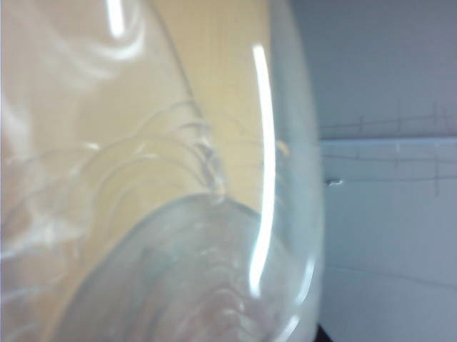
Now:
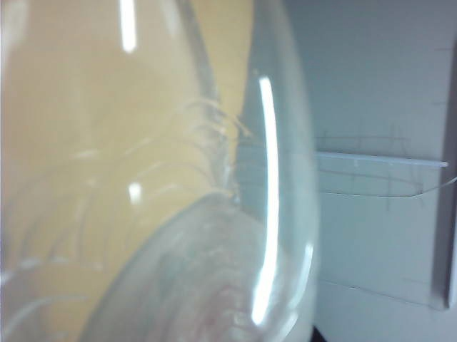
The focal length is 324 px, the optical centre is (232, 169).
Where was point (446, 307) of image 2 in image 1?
out of view
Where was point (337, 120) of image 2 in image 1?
[373, 105]
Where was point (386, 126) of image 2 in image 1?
[428, 105]
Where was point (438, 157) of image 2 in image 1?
out of view
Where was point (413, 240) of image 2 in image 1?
out of view
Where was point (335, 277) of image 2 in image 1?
[385, 268]
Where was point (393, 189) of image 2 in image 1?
[440, 172]
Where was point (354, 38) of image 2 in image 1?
[384, 16]
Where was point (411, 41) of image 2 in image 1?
[446, 13]
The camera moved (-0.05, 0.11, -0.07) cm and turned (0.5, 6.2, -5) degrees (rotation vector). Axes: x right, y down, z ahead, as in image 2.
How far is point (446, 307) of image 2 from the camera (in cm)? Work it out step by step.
Same point in image 1: out of view, so can't triangulate
Depth ≈ 138.8 cm
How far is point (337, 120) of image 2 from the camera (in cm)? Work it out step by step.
Same point in image 1: (373, 105)
Lens distortion: small
Corrected for the turn = (373, 105) rotated by (-0.5, -6.2, 5) degrees = (338, 121)
Disparity in x = 338 − 337 = 1 px, too small to triangulate
Depth ≈ 162.4 cm
